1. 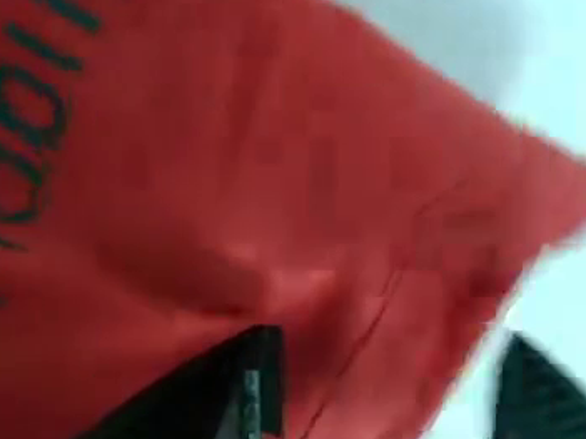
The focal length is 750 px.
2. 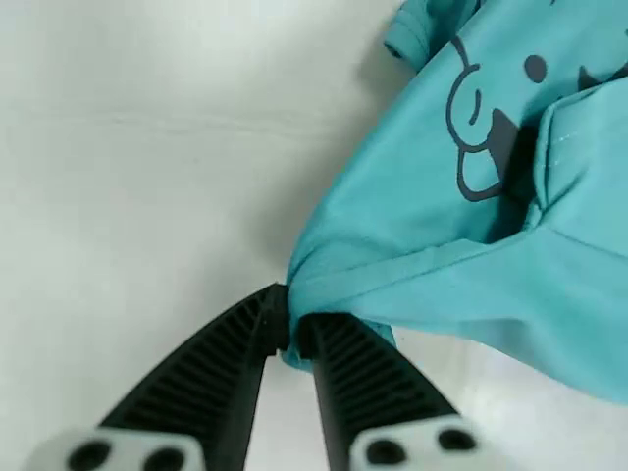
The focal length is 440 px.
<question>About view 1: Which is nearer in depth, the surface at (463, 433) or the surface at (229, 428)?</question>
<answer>the surface at (229, 428)</answer>
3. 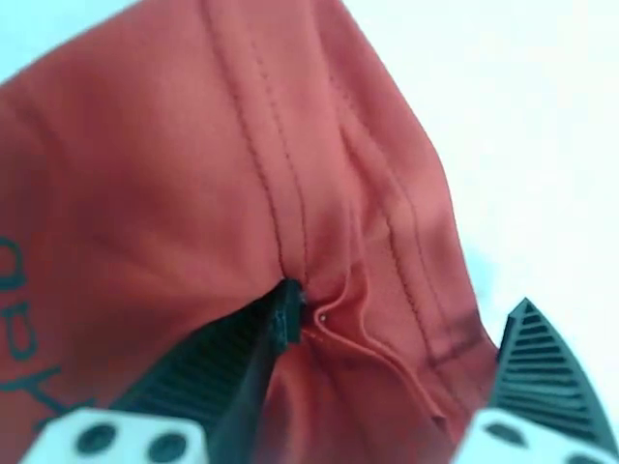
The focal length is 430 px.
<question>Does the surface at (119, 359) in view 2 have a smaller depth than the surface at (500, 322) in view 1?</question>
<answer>no</answer>
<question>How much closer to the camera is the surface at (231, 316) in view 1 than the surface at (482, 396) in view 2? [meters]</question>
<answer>0.102 m</answer>
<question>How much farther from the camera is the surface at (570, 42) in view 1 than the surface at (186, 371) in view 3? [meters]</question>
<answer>0.041 m</answer>
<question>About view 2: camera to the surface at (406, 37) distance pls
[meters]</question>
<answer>about 0.207 m</answer>
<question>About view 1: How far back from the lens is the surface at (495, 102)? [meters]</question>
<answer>about 0.137 m</answer>
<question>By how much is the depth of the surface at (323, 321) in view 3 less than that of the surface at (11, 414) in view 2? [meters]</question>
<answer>0.195 m</answer>
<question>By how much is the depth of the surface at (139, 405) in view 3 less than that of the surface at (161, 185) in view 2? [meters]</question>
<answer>0.186 m</answer>
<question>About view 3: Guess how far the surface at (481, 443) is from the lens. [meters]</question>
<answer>about 0.071 m</answer>
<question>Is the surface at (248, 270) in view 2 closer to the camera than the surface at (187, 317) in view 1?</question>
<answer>no</answer>
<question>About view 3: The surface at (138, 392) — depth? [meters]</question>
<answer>about 0.085 m</answer>
